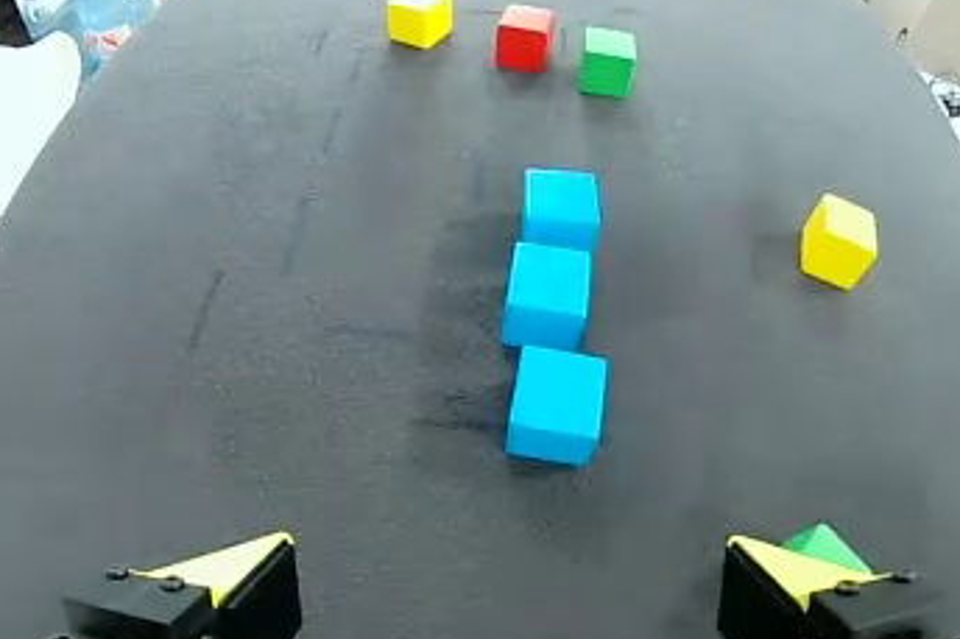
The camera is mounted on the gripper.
Prompt: depth from camera for the small blue cube at pixel (556, 403)
[A] 116 mm
[B] 194 mm
Response: [B]

Prompt: depth from camera for the green cube at pixel (606, 68)
[A] 313 mm
[B] 155 mm
Response: [A]

Prompt: depth from camera for the yellow cube at pixel (844, 232)
[A] 486 mm
[B] 967 mm
[C] 244 mm
[D] 1924 mm
Response: [C]

